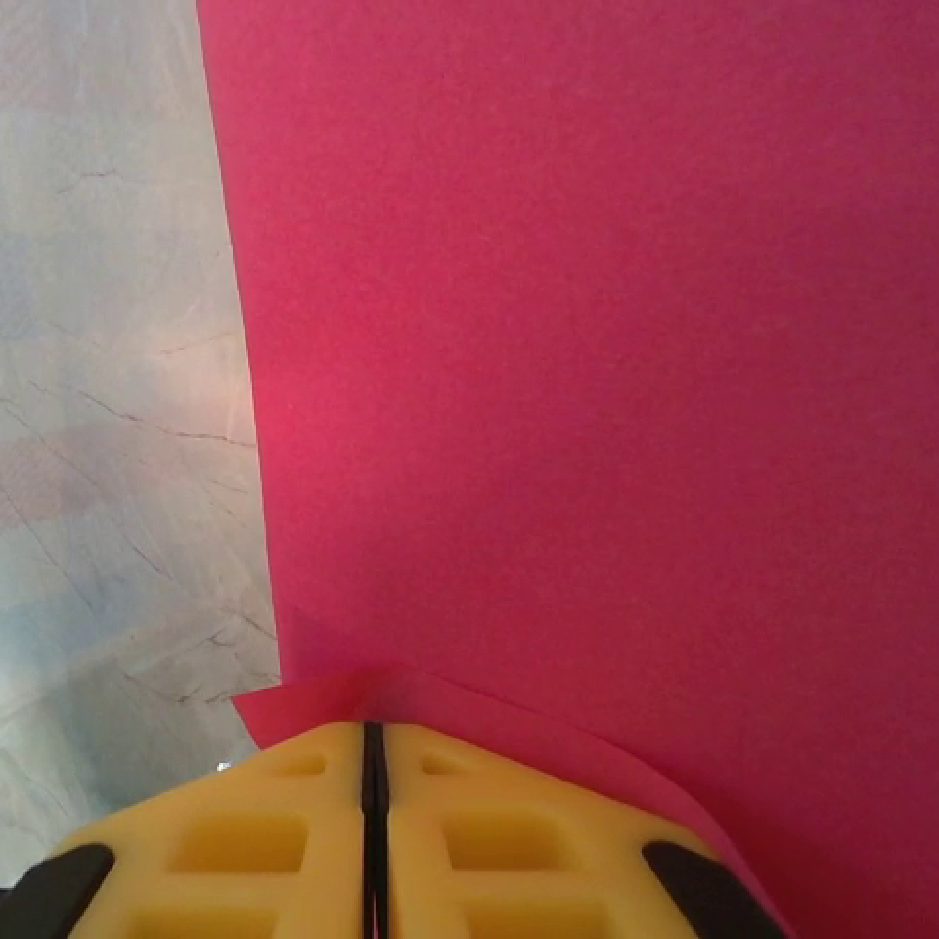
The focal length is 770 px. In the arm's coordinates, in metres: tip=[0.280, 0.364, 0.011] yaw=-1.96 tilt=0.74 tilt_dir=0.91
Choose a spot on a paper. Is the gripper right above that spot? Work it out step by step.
Paper: at (628, 353)
Going straight down, the gripper lands at: (386, 755)
Offset right in the picture ≈ 0.027 m
Offset up in the picture ≈ 0.051 m
Picture right, in the arm's axes = (cos(yaw), sin(yaw)) = (cos(-1.96), sin(-1.96)) = (-0.379, -0.925)
Picture up, in the arm's axes = (-sin(yaw), cos(yaw)) = (0.925, -0.379)
Move = offset right × picture right + offset up × picture up = 0.027 × (-0.379, -0.925) + 0.051 × (0.925, -0.379) = (0.037, -0.044) m
Target = tip + move = (0.280, 0.364) + (0.037, -0.044) = (0.317, 0.320) m
Distance to move = √(0.037² + (-0.044)²) = 0.057 m
Lined up (within 0.02 m)? 0.057 ≥ 0.02, so no
